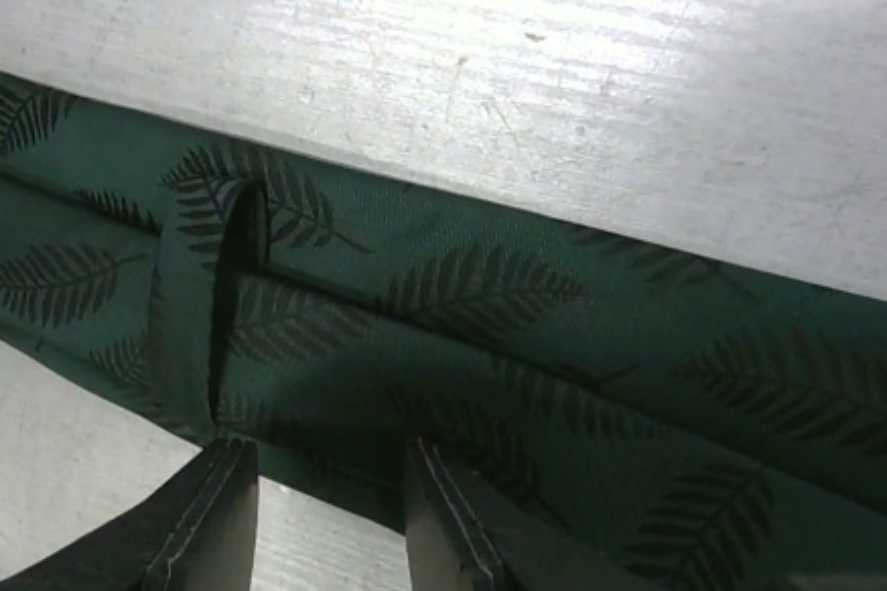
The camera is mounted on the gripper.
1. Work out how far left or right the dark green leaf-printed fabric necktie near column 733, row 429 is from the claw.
Right 6.6 cm.
